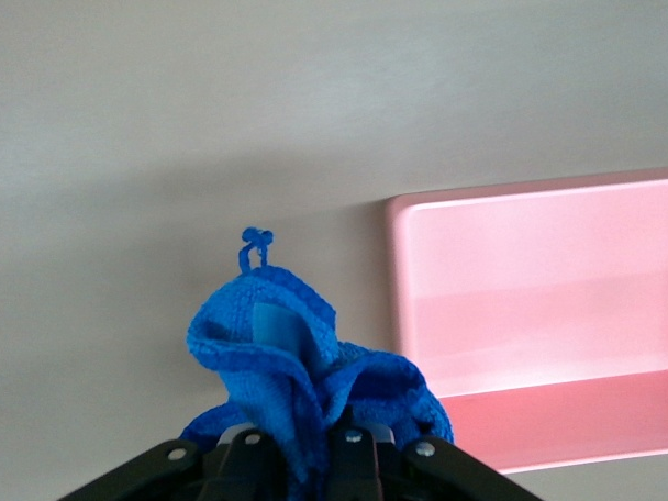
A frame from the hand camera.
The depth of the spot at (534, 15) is 342 mm.
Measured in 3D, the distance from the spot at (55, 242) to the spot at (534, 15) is 453 mm.
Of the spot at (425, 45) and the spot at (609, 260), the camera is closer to the spot at (425, 45).
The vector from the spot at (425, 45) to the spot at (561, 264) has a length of 241 mm.
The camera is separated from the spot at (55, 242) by 378 mm.
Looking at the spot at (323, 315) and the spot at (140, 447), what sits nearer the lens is the spot at (323, 315).
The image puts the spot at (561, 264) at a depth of 406 mm.
